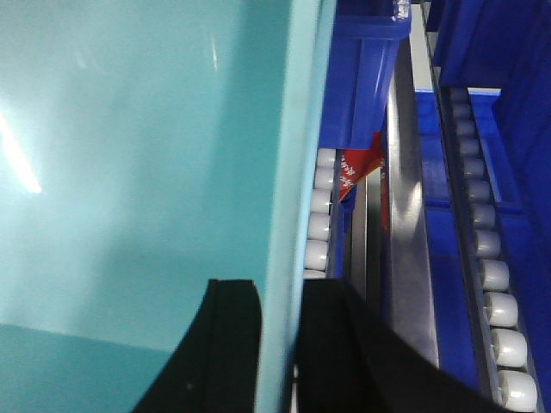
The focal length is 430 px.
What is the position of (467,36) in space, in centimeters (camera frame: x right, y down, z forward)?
(24.3, -19.9, 54.6)

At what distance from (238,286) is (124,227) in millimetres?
116

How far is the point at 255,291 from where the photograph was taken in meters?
0.104

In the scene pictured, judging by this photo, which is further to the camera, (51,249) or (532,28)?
(532,28)

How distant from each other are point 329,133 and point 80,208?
0.387 m

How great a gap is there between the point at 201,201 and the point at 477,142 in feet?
1.459

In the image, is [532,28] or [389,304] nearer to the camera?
[389,304]

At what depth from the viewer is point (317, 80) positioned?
0.146m

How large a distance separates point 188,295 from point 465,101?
0.506 m

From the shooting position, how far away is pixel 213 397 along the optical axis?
0.241 feet

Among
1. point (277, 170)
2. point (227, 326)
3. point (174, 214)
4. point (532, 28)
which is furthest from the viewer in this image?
point (532, 28)

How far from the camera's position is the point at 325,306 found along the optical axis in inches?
3.99

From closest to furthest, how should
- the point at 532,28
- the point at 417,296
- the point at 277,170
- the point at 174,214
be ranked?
1. the point at 277,170
2. the point at 174,214
3. the point at 417,296
4. the point at 532,28

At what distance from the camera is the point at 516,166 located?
494 mm

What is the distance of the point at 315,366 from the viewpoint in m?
0.084

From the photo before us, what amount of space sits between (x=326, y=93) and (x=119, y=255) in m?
0.325

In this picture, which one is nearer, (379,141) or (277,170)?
(277,170)

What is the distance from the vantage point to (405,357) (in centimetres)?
7.7

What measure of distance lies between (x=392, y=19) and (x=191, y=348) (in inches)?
15.30

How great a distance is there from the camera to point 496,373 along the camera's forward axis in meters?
0.361

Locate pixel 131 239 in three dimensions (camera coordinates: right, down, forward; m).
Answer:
(-0.068, 0.022, 0.203)

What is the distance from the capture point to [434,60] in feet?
1.991

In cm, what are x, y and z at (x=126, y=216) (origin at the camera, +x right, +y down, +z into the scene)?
(-7.1, 1.1, 20.4)
